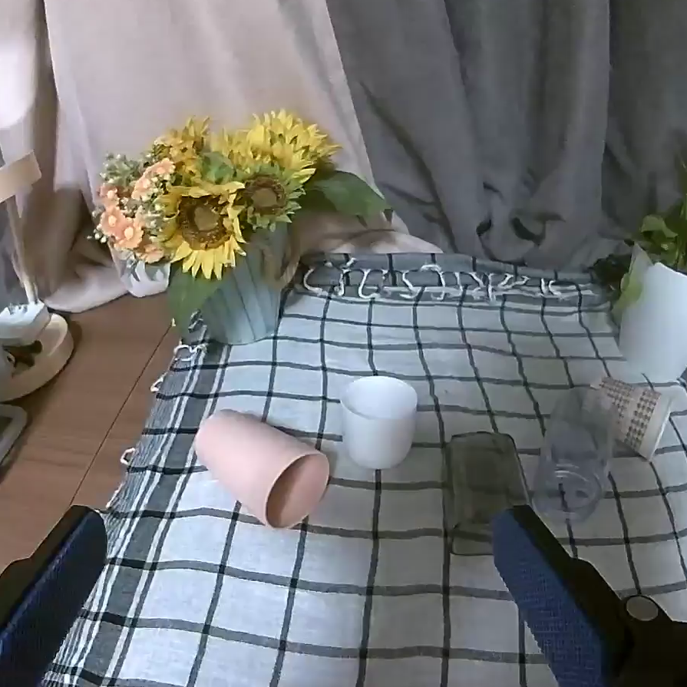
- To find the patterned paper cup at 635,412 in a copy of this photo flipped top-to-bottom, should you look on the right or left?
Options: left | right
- right
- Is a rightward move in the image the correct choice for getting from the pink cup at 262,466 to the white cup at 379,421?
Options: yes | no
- yes
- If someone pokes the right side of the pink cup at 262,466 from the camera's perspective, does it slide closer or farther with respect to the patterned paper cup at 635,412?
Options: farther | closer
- farther
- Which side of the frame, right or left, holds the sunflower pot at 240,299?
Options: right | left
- left
